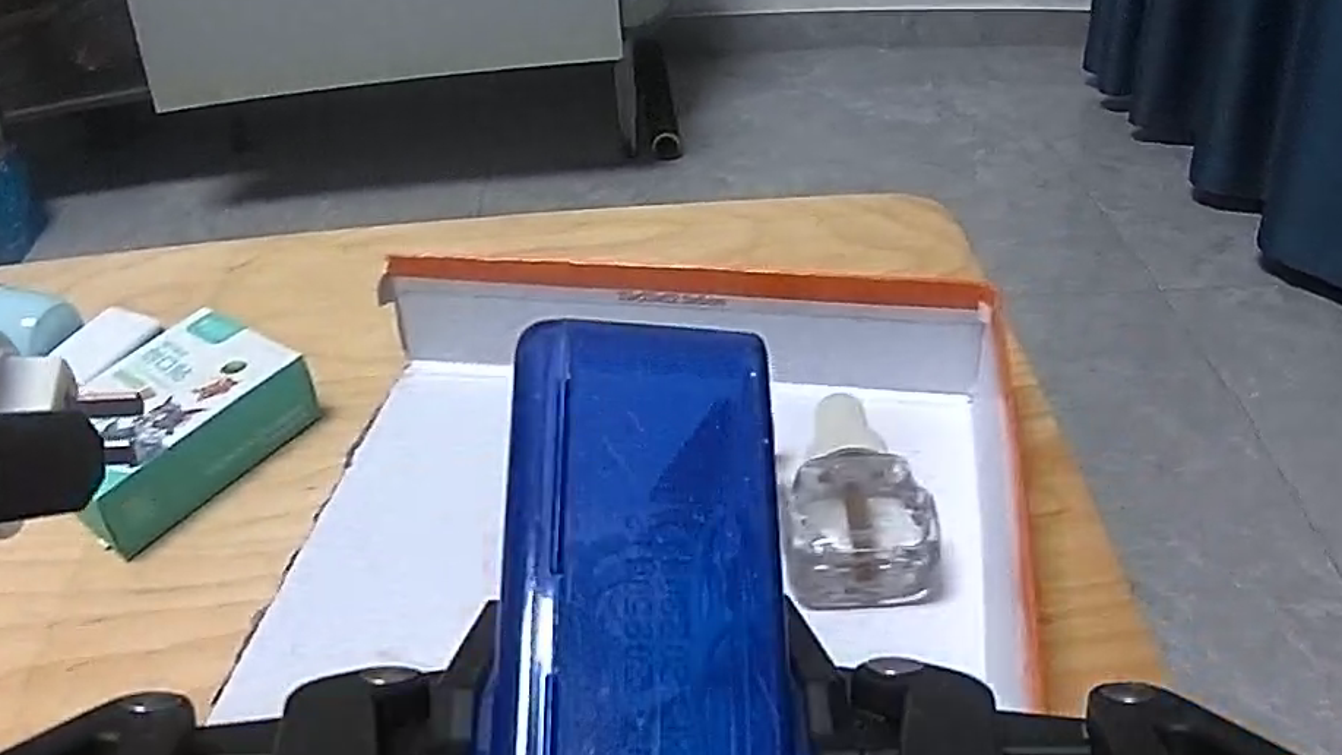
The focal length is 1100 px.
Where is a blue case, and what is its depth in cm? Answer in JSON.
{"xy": [646, 626], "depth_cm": 10.8}
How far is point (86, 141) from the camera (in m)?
1.67
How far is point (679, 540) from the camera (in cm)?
11.4
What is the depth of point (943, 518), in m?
0.34
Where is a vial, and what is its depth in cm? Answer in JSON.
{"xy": [864, 524], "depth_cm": 30.9}
